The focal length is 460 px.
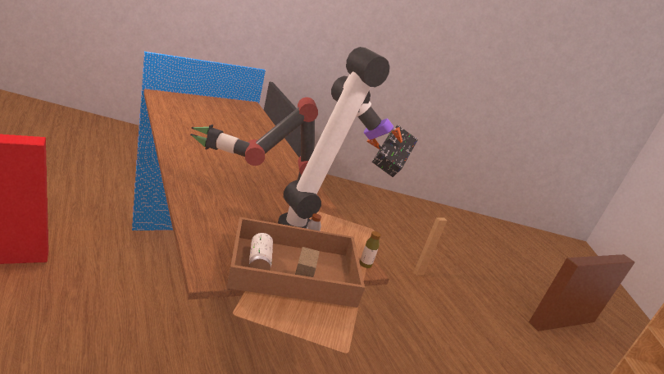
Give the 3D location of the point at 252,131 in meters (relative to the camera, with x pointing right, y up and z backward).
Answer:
(-0.406, 0.281, -2.351)

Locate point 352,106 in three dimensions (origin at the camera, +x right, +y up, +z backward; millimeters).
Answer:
(64, 251, -1444)

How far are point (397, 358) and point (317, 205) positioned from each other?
4.410ft

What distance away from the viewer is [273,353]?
7.576ft

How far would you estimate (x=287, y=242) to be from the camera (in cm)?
151.8

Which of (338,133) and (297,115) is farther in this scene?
(297,115)

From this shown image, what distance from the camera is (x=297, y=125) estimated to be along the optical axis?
1.655 m

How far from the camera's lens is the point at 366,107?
157.2cm

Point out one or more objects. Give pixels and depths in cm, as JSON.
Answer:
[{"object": "jar", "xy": [261, 252], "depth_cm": 134.5}, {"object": "bottle", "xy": [370, 250], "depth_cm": 150.4}, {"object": "box", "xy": [394, 152], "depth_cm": 163.0}]

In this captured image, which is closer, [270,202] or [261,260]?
[261,260]

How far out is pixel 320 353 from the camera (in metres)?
2.395

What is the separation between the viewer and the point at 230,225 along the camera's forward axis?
1.557 metres

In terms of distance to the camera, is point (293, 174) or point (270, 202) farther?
point (293, 174)

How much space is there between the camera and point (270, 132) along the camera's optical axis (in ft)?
5.342

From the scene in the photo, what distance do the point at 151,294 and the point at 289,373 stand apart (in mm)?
860

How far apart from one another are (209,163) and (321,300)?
0.873 metres

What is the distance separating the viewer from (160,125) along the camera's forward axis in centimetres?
213.4

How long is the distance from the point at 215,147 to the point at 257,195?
0.265 metres
